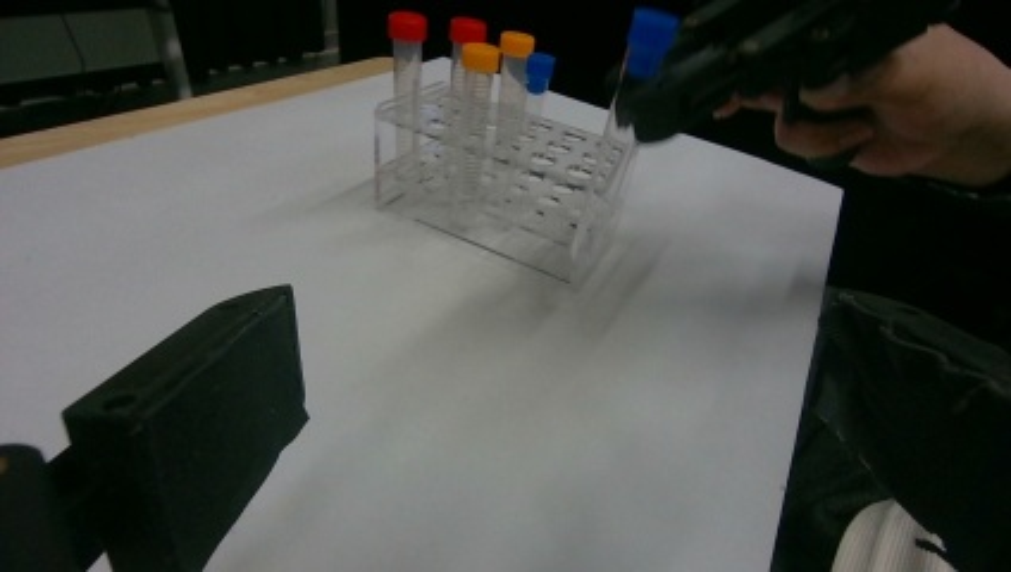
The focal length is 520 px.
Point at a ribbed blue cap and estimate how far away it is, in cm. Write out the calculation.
Location: (640, 60)
Edge pixels: (627, 38), (668, 49)
Size in pixels = √((668 - 627)² + (49 - 38)²) = 42 px
Real size ≈ 1.6 cm
Distance from the camera = focal length × real size / size in pixels = 520 × 1.6 / 42 = 19.8 cm
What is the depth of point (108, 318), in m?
0.26
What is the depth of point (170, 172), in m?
0.37
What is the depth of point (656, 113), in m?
0.20
